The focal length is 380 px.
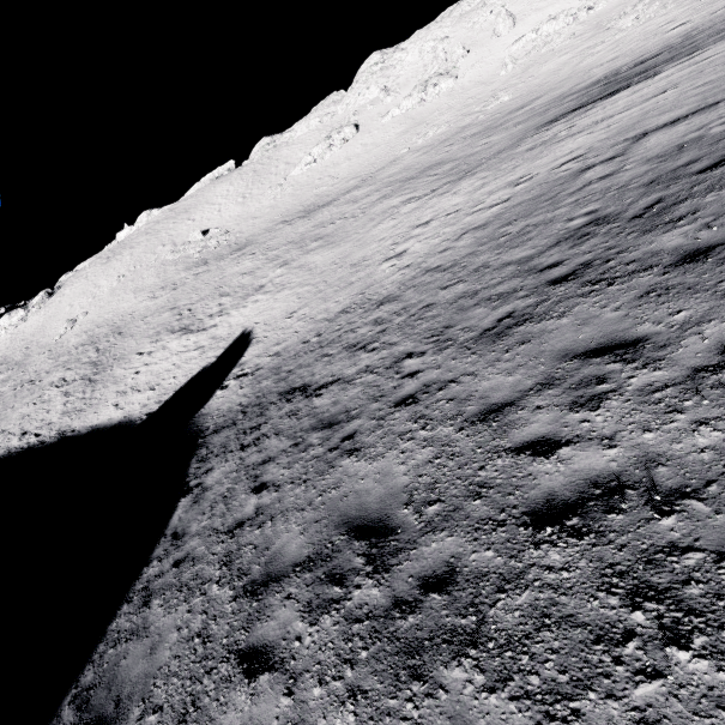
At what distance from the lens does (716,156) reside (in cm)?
873

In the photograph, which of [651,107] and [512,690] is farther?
[651,107]

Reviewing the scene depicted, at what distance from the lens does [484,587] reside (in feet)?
11.8

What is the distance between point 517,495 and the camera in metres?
4.32

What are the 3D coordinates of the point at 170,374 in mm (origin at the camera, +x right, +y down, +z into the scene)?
(-13409, 820, 26585)

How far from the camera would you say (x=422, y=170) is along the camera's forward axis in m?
35.6

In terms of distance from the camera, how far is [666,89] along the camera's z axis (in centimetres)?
1613

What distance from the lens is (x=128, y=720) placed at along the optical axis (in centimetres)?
468

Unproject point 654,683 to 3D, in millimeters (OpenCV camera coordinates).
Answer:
(1843, 2025, 2446)

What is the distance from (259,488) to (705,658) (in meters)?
7.49

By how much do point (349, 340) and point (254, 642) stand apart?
1046 cm

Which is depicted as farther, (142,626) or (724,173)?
(724,173)

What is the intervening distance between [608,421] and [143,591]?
8.57 metres

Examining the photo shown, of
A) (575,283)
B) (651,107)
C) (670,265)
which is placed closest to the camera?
(670,265)

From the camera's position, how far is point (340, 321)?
17.3 m

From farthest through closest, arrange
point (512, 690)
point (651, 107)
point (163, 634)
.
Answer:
point (651, 107)
point (163, 634)
point (512, 690)

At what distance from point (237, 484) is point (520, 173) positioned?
1846 cm

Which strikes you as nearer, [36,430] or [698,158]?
[698,158]

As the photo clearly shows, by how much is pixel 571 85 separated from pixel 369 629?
45.3 metres

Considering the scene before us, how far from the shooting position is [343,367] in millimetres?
12117

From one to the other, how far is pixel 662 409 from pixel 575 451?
974 millimetres

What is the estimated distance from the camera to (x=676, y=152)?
33.7 feet

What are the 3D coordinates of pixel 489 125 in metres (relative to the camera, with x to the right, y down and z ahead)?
(12.75, -23.90, 38.81)
